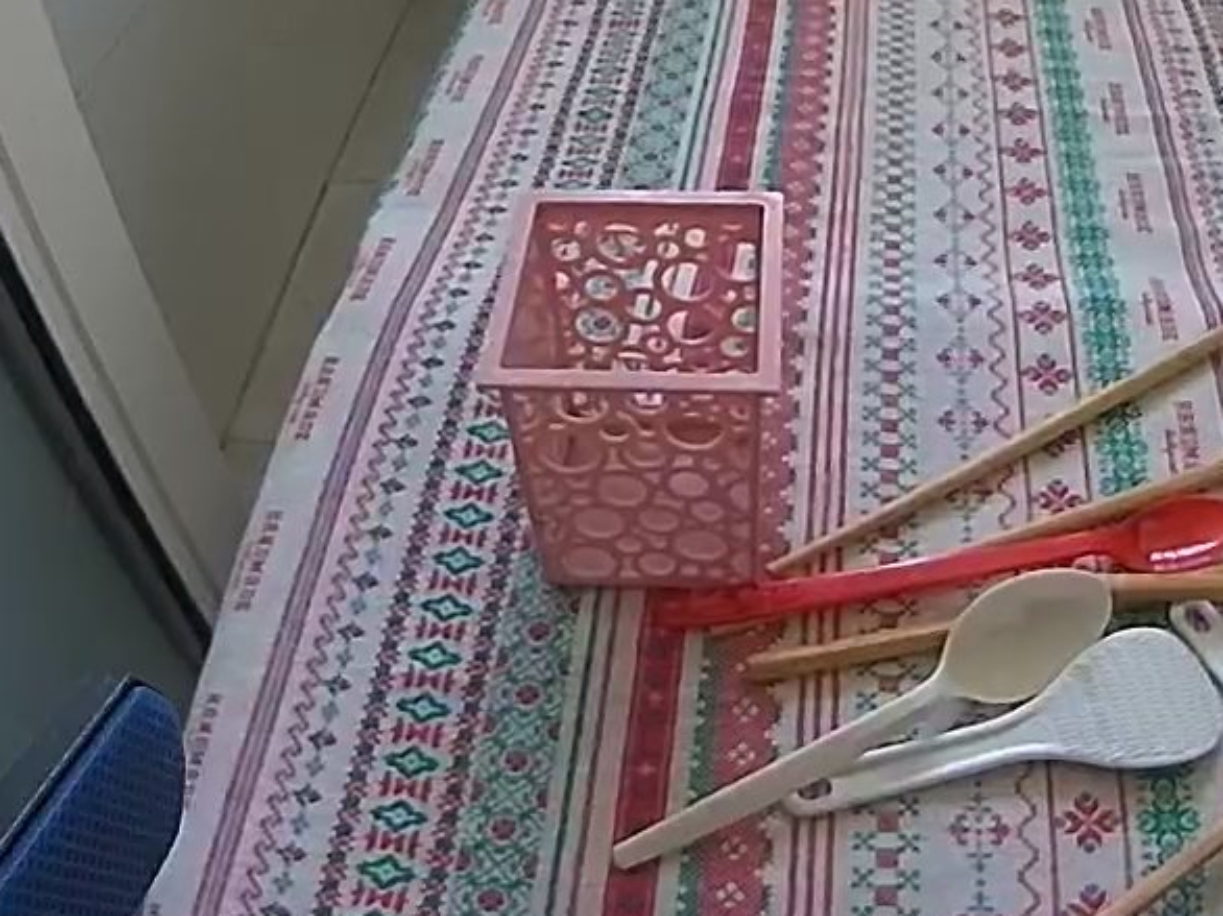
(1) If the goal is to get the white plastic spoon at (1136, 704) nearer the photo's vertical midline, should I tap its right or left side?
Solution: right
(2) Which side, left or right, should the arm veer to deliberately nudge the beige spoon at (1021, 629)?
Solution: right
